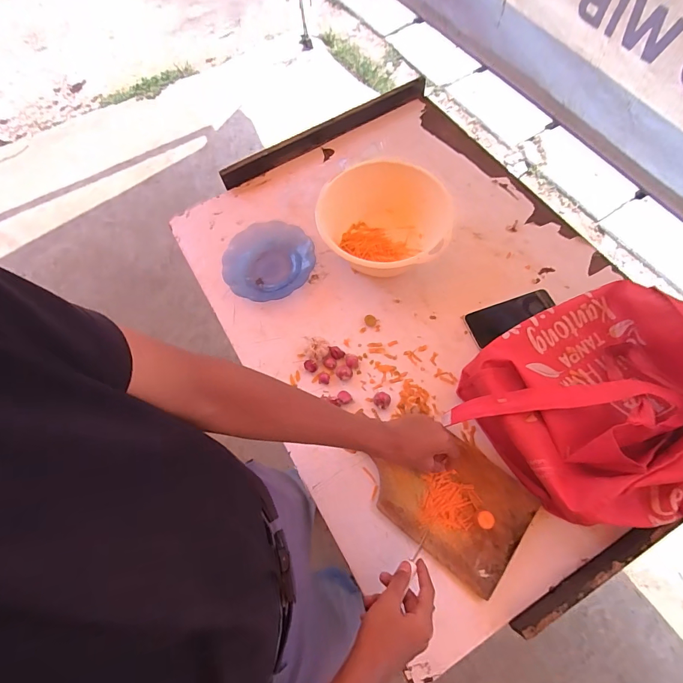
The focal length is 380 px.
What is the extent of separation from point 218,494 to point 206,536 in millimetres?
46

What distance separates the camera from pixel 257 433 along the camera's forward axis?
0.383 metres

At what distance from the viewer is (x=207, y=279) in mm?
781

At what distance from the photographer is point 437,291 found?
2.425 feet

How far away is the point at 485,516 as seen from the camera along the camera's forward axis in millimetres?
540

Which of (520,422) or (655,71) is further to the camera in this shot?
(655,71)

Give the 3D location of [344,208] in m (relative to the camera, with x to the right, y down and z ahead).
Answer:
(0.007, -0.276, 0.798)

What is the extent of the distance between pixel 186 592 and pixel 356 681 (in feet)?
0.832

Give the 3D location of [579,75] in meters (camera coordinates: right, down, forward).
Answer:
(0.526, -0.587, 0.848)

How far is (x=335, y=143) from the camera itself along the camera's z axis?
935 millimetres

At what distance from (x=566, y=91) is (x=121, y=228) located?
1.910m

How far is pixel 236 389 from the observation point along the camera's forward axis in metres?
0.355

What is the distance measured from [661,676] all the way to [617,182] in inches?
83.16

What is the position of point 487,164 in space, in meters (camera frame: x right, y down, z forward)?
(0.335, -0.406, 0.879)

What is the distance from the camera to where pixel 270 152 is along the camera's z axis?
88.1 centimetres

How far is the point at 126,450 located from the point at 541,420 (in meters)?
0.479

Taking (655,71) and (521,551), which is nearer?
(521,551)

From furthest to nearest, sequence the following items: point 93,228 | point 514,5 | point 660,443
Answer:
point 93,228 > point 514,5 > point 660,443

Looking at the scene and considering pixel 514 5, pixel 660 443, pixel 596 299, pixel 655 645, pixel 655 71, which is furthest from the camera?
pixel 655 645

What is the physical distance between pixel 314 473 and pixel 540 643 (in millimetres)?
935

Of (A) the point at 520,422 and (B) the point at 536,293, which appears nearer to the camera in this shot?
(A) the point at 520,422

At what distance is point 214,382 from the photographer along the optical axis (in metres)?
0.338

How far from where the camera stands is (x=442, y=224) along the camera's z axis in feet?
2.582
